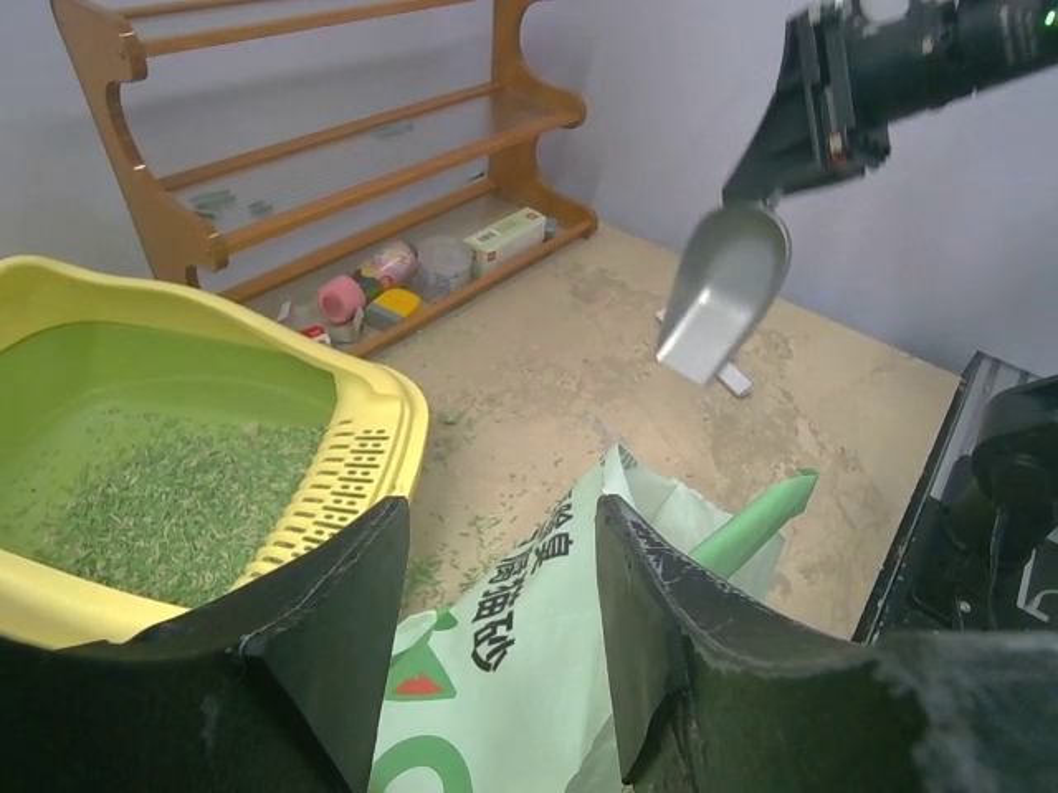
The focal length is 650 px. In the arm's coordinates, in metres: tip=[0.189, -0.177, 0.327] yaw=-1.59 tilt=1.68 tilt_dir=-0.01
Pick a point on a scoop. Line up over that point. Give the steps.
Scoop: at (736, 255)
Where the gripper would land: (486, 748)
Error right in the image ≈ 0.171 m
Error up in the image ≈ 0.345 m
Image right, in the arm's axes = (cos(yaw), sin(yaw)) = (cos(-1.59), sin(-1.59)) = (-0.019, -1.000)
Image up, in the arm's axes = (-sin(yaw), cos(yaw)) = (1.000, -0.019)
Move = error right · image right + error up · image up = 0.171 · (-0.019, -1.000) + 0.345 · (1.000, -0.019) = (0.342, -0.178) m
Target = tip + move = (0.189, -0.177) + (0.342, -0.178) = (0.531, -0.355) m
Distance to move = √(0.342² + (-0.178)²) = 0.386 m
Already lined up (within 0.02 m)? 0.386 ≥ 0.02, so no
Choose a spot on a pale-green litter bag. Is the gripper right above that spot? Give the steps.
Pale-green litter bag: at (498, 689)
Where the gripper would land: (486, 748)
Error right in the image ≈ 0.004 m
Error up in the image ≈ 0.024 m
Image right, in the arm's axes = (cos(yaw), sin(yaw)) = (cos(-1.59), sin(-1.59)) = (-0.019, -1.000)
Image up, in the arm's axes = (-sin(yaw), cos(yaw)) = (1.000, -0.019)
Move = error right · image right + error up · image up = 0.004 · (-0.019, -1.000) + 0.024 · (1.000, -0.019) = (0.024, -0.004) m
Target = tip + move = (0.189, -0.177) + (0.024, -0.004) = (0.213, -0.181) m
Distance to move = √(0.024² + (-0.004)²) = 0.024 m
Lined up (within 0.02 m)? 0.024 ≥ 0.02, so no
